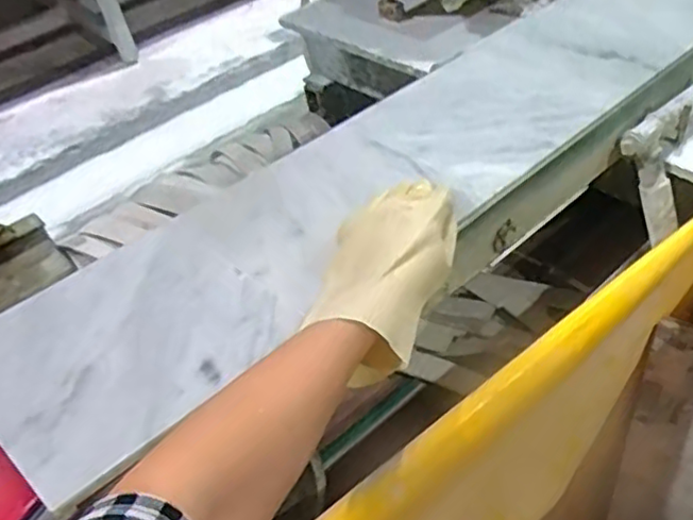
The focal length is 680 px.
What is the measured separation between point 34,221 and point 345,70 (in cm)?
58.5

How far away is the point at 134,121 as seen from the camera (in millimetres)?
2791

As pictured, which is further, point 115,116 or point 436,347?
point 115,116

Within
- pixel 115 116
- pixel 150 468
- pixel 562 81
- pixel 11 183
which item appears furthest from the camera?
pixel 115 116

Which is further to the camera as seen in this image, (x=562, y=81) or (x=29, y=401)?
(x=562, y=81)

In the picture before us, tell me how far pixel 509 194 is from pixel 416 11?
1.928ft

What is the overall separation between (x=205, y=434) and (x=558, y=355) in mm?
289

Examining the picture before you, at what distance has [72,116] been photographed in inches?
108.26

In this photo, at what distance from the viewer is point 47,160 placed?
2.539m

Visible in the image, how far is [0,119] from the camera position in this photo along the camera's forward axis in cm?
266.4

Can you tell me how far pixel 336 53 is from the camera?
1.301 m

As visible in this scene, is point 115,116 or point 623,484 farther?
point 115,116

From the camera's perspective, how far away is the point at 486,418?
503 mm

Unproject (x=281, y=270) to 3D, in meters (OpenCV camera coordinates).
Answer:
(-0.050, 0.010, 0.562)

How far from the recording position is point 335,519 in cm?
46.8

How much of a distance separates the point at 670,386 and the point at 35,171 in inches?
89.82

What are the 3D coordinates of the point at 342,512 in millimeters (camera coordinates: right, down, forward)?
(-2, 178, 471)

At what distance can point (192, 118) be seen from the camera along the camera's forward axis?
2.809 m

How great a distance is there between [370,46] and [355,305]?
0.700 m

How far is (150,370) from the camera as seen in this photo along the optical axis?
490mm

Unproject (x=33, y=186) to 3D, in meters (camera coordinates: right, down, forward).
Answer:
(-0.996, -0.223, 2.429)

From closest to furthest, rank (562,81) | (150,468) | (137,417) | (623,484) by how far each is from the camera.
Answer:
1. (150,468)
2. (137,417)
3. (562,81)
4. (623,484)

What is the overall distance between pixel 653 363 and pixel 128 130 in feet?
7.850
